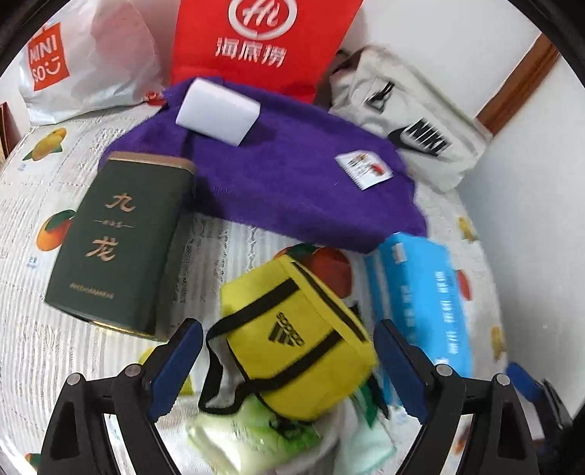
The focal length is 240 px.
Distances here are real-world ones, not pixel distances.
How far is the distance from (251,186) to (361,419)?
230 mm

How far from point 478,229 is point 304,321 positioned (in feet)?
2.090

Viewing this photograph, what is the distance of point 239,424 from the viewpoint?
104 millimetres

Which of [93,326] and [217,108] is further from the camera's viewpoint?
[217,108]

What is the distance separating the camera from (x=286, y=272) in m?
0.161

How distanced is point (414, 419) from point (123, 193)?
32.6 cm

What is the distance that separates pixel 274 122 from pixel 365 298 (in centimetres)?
26.4

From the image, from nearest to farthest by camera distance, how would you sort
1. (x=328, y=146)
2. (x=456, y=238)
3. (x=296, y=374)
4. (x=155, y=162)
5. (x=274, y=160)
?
(x=296, y=374) → (x=155, y=162) → (x=274, y=160) → (x=328, y=146) → (x=456, y=238)

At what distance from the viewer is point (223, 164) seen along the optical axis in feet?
0.775

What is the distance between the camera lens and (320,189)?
0.268m

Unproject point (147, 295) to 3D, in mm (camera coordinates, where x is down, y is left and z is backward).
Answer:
(29, 75, -103)

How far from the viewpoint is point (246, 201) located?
0.193 metres

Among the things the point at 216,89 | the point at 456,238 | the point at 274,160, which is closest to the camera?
the point at 216,89

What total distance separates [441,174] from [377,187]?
0.642 ft

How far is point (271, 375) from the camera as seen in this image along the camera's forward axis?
0.118m

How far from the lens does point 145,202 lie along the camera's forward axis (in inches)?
4.91

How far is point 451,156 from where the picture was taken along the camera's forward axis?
13.78 inches

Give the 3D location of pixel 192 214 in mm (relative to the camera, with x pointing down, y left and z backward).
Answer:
(-21, 85, -188)

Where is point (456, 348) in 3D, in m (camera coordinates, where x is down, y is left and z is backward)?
(0.097, -0.151, -0.158)

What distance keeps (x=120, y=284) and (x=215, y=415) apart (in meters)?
0.094

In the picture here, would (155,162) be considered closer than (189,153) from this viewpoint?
Yes

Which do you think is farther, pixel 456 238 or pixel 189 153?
pixel 456 238

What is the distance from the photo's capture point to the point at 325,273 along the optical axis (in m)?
0.220
